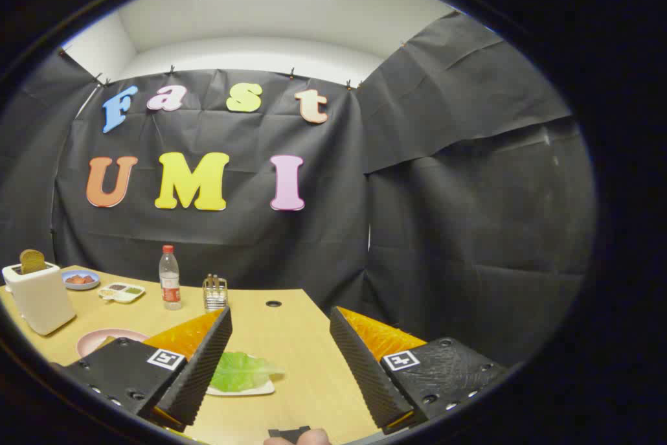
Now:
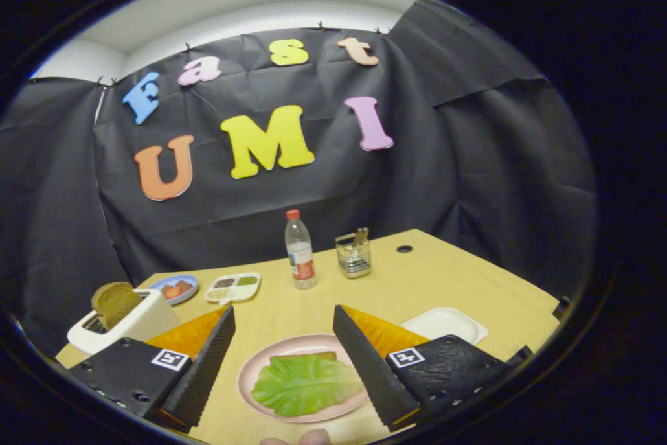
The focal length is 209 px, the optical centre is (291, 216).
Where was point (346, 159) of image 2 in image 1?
[254, 214]
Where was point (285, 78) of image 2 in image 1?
[229, 125]
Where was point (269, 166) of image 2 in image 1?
[186, 204]
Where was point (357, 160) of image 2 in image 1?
[264, 217]
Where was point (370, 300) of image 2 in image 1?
hidden
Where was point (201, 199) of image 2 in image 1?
[126, 215]
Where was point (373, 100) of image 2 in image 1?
[299, 161]
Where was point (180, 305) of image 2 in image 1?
[79, 291]
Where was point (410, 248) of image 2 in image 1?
[279, 304]
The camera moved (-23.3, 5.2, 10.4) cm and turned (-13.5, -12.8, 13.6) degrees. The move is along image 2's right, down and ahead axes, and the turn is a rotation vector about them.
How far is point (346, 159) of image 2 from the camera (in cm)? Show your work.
Match in image 1: (254, 214)
Lens distortion: too large to triangulate
Depth ≈ 84.3 cm
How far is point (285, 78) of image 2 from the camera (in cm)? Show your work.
Match in image 1: (229, 125)
Lens distortion: too large to triangulate
Depth ≈ 77.6 cm
